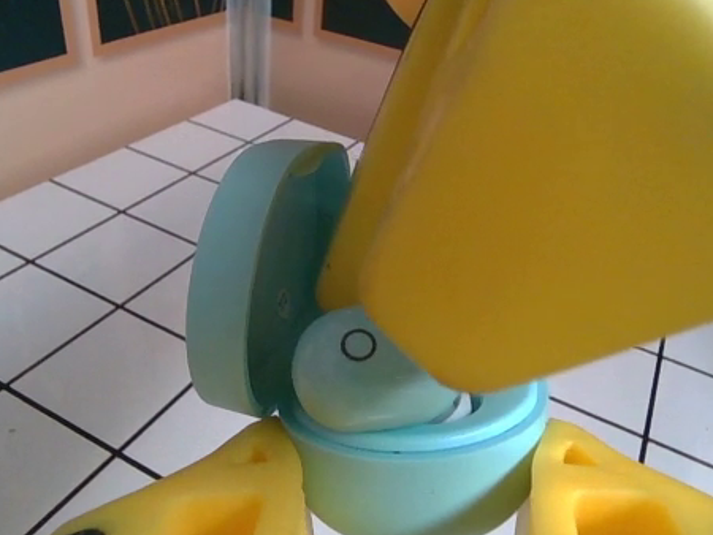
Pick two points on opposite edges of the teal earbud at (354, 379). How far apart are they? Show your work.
Physical size ≈ 1.8 cm
Edge pixels: (303, 335), (407, 425)
Size in pixels = √((407 - 303)² + (425 - 335)²) = 138 px
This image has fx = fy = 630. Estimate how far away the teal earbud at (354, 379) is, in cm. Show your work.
Distance from the camera = focal length × physical size / size in pixels = 630 × 1.8 / 138 = 8.2 cm
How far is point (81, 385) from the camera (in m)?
0.425
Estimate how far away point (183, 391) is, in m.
0.433
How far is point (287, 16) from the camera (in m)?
0.832
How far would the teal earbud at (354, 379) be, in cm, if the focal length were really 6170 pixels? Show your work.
Distance from the camera = focal length × physical size / size in pixels = 6170 × 1.8 / 138 = 80.5 cm
